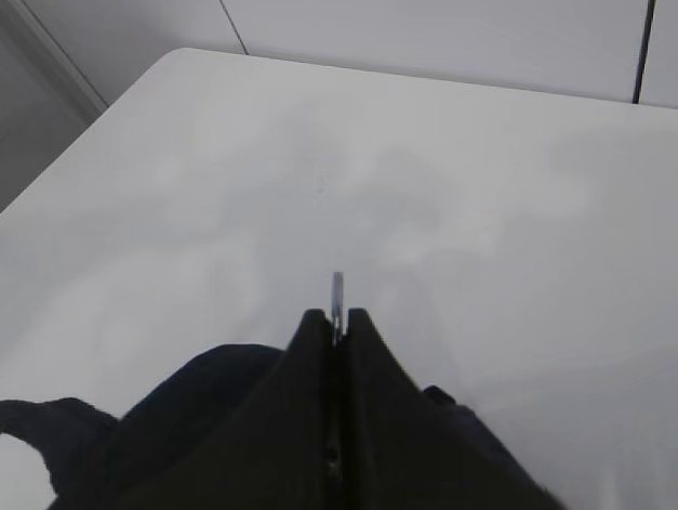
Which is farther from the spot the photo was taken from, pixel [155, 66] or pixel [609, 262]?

Pixel [155, 66].

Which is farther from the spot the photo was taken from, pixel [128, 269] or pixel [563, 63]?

Pixel [128, 269].

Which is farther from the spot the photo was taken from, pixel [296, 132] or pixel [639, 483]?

Pixel [296, 132].

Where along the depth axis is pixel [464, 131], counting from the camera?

40.8 cm.

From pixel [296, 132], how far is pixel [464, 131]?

15.3 cm.

